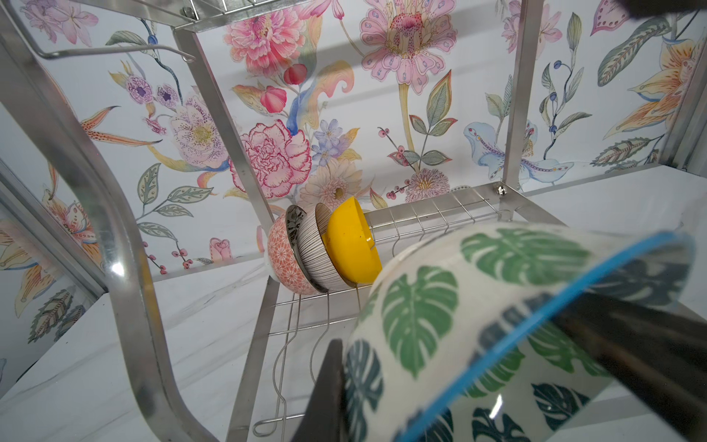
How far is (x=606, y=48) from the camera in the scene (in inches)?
15.89

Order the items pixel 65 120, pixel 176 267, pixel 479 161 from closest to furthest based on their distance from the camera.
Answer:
pixel 65 120, pixel 479 161, pixel 176 267

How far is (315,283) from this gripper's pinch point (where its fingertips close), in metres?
0.202

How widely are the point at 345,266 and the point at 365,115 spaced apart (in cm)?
26.4

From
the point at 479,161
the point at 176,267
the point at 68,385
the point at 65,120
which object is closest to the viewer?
the point at 65,120

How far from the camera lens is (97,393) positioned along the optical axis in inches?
12.57

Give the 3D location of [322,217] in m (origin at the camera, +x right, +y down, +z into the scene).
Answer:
(-0.035, 0.002, 0.312)

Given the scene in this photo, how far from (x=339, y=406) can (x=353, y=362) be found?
10 millimetres

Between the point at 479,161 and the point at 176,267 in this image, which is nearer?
the point at 479,161

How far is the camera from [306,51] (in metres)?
0.376

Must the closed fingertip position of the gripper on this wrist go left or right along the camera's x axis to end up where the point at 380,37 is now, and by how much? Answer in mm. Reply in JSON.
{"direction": "right", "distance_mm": 46}

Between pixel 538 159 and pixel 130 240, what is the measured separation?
62.0 centimetres

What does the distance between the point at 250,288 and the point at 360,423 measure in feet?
1.343

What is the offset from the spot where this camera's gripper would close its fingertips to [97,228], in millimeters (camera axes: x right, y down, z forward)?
(-142, -44, 43)

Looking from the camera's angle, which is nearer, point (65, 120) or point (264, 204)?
point (65, 120)

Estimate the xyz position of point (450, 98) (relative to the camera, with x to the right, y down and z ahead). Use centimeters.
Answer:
(17.5, -19.1, 43.2)

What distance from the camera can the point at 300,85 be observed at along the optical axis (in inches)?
15.70

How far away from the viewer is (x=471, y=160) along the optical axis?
0.484m

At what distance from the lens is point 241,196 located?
1.582 ft

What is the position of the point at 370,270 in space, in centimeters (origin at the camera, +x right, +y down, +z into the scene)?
(2.3, 5.8, 28.1)

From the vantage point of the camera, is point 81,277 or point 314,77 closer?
point 314,77

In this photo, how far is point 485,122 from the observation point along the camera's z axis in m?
0.455

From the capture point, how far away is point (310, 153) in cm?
45.0

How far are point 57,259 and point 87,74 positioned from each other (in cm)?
35.2

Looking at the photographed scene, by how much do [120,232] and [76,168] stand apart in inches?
1.41

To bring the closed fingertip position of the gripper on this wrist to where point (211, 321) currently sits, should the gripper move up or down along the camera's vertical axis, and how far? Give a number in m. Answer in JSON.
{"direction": "down", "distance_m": 0.101}

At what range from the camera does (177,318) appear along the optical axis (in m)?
0.399
